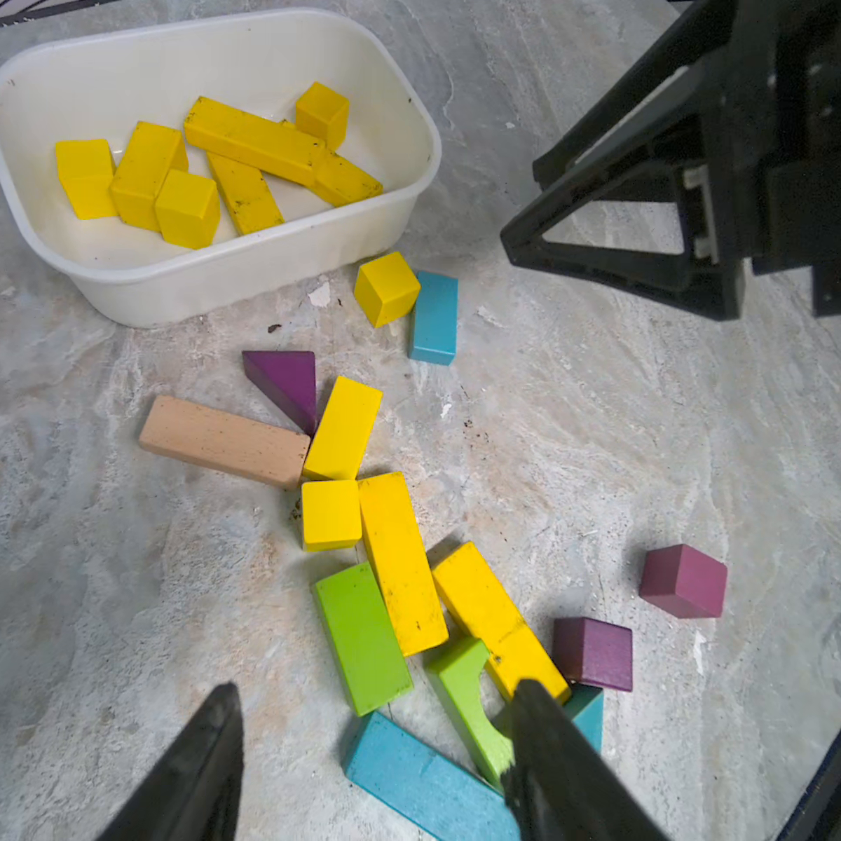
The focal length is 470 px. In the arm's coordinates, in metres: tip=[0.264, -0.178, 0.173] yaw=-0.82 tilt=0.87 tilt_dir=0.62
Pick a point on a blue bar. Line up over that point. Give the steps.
Blue bar: pixel (439, 296)
Where the gripper would land: (327, 660)
Gap right in the picture ≈ 0.068 m
Gap up in the picture ≈ 0.212 m
Picture right, in the arm's axes = (cos(yaw), sin(yaw)) = (cos(-0.82), sin(-0.82)) = (0.682, -0.731)
Picture up, in the arm's axes = (-sin(yaw), cos(yaw)) = (0.731, 0.682)
Move = gap right * picture right + gap up * picture up = 0.068 * (0.682, -0.731) + 0.212 * (0.731, 0.682) = (0.201, 0.095) m
New position = tip + move = (0.264, -0.178) + (0.201, 0.095) = (0.465, -0.083) m
Distance to move = sqrt(0.201^2 + 0.095^2) = 0.222 m
Lined up before the move (within 0.02 m)? 0.222 >= 0.02, so no
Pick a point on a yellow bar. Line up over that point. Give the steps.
Yellow bar: pixel (397, 553)
Where the gripper would land: (327, 660)
Gap right in the picture ≈ 0.035 m
Gap up in the picture ≈ 0.049 m
Picture right, in the arm's axes = (cos(yaw), sin(yaw)) = (cos(-0.82), sin(-0.82)) = (0.682, -0.731)
Picture up, in the arm's axes = (-sin(yaw), cos(yaw)) = (0.731, 0.682)
Move = gap right * picture right + gap up * picture up = 0.035 * (0.682, -0.731) + 0.049 * (0.731, 0.682) = (0.060, 0.008) m
New position = tip + move = (0.264, -0.178) + (0.060, 0.008) = (0.324, -0.170) m
Distance to move = sqrt(0.060^2 + 0.008^2) = 0.061 m
Lined up before the move (within 0.02 m)? 0.061 >= 0.02, so no
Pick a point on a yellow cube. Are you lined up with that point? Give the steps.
Yellow cube: pixel (84, 159)
Where the gripper would land: (327, 660)
Gap right in the picture ≈ -0.161 m
Gap up in the picture ≈ 0.265 m
Picture right, in the arm's axes = (cos(yaw), sin(yaw)) = (cos(-0.82), sin(-0.82)) = (0.682, -0.731)
Picture up, in the arm's axes = (-sin(yaw), cos(yaw)) = (0.731, 0.682)
Move = gap right * picture right + gap up * picture up = -0.161 * (0.682, -0.731) + 0.265 * (0.731, 0.682) = (0.084, 0.298) m
New position = tip + move = (0.264, -0.178) + (0.084, 0.298) = (0.348, 0.120) m
Distance to move = sqrt(0.084^2 + 0.298^2) = 0.310 m
Lined up (within 0.02 m)? 0.310 >= 0.02, so no
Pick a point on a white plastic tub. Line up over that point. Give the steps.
White plastic tub: pixel (74, 89)
Where the gripper would land: (327, 660)
Gap right in the picture ≈ -0.168 m
Gap up in the picture ≈ 0.301 m
Picture right, in the arm's axes = (cos(yaw), sin(yaw)) = (cos(-0.82), sin(-0.82)) = (0.682, -0.731)
Picture up, in the arm's axes = (-sin(yaw), cos(yaw)) = (0.731, 0.682)
Move = gap right * picture right + gap up * picture up = -0.168 * (0.682, -0.731) + 0.301 * (0.731, 0.682) = (0.105, 0.328) m
New position = tip + move = (0.264, -0.178) + (0.105, 0.328) = (0.369, 0.150) m
Distance to move = sqrt(0.105^2 + 0.328^2) = 0.344 m
Lined up before the move (within 0.02 m)? 0.344 >= 0.02, so no
